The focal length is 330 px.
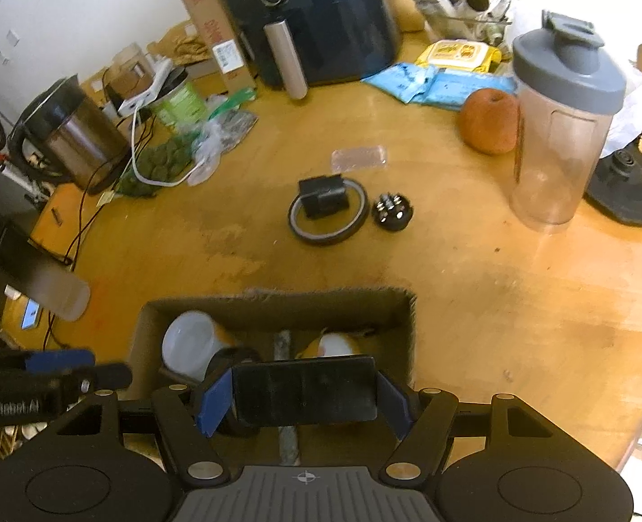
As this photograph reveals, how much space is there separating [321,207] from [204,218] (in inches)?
7.07

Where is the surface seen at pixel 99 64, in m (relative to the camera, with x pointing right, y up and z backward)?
(-0.844, 0.804, -0.945)

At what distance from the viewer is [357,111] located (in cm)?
46.1

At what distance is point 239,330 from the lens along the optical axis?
30.8 cm

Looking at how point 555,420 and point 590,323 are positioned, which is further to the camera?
point 590,323

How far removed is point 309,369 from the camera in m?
0.130

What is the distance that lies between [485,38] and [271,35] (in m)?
0.332

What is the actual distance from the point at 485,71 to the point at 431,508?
512 mm

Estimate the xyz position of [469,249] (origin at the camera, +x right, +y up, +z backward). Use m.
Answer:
(0.139, 0.013, -0.295)

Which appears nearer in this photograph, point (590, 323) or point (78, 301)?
point (590, 323)

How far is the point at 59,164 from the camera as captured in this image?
1.766ft

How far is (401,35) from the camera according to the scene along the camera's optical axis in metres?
0.557

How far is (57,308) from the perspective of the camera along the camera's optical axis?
390 mm

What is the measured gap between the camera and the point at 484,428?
0.078 m

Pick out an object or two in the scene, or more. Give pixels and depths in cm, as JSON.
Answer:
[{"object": "orange fruit", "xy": [489, 121], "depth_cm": 30.9}, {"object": "flat black slab", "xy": [304, 397], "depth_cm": 12.8}]

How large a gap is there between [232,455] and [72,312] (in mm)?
357

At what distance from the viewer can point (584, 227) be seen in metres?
0.266

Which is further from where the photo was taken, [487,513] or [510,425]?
[510,425]
